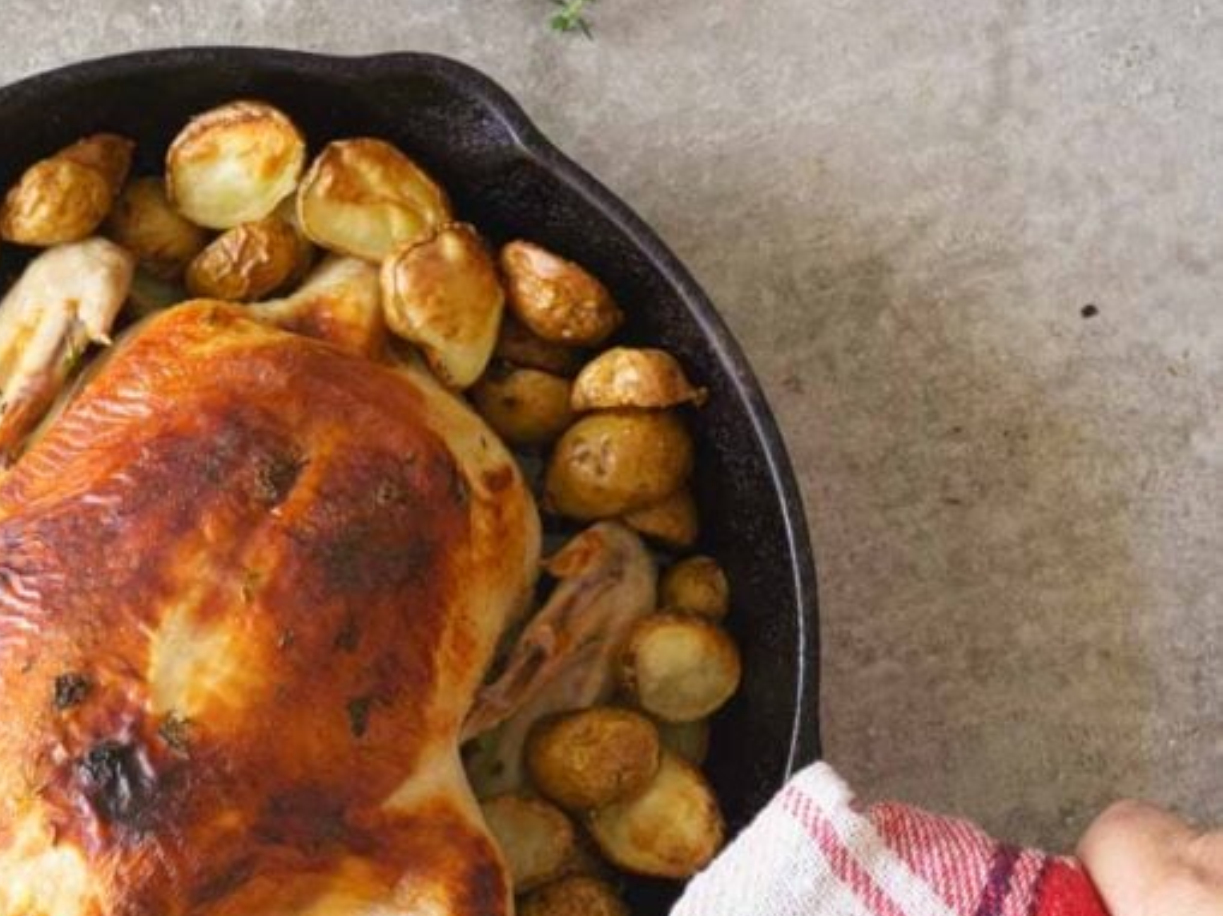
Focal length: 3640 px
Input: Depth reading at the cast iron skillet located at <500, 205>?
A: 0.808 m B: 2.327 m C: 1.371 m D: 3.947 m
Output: A
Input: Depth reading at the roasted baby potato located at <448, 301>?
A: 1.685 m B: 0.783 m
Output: B
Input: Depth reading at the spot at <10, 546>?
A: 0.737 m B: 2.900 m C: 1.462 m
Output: A
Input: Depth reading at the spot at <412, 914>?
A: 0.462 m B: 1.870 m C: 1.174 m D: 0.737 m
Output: D
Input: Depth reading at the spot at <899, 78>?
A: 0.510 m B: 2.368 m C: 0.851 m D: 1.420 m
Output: C
